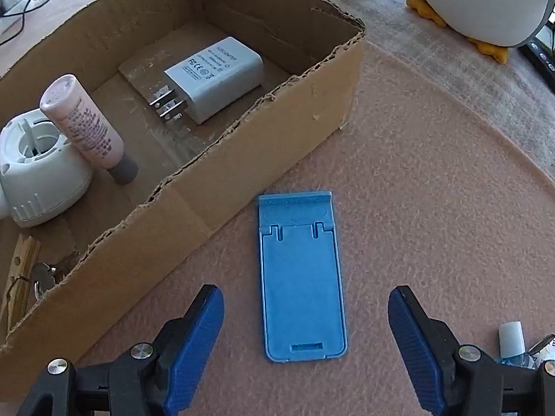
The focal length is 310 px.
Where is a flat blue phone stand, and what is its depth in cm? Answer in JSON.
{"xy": [303, 253], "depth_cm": 14.2}
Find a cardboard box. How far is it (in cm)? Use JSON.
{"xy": [253, 142], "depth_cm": 10.7}
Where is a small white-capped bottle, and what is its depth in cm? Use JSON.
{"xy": [512, 341], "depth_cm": 11.9}
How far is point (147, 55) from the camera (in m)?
0.188
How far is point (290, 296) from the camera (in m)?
0.135
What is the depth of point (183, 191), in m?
0.094
